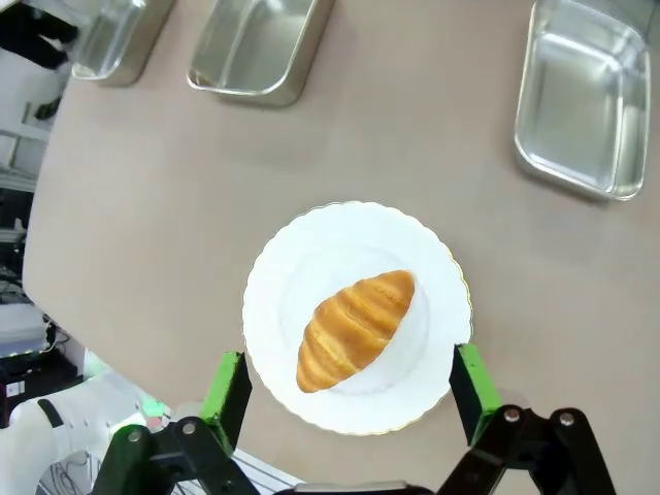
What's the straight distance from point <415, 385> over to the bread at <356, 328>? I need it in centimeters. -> I'd say 8.5 cm.
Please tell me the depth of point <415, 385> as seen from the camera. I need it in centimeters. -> Point <415, 385> sits about 32.7 cm away.
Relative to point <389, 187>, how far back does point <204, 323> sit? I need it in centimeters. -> It's 5.8 cm deeper.
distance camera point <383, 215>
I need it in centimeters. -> The depth is 33.3 cm.
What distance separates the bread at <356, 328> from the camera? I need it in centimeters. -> The bread at <356, 328> sits about 30.6 cm away.
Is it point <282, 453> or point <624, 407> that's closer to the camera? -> That's point <624, 407>.
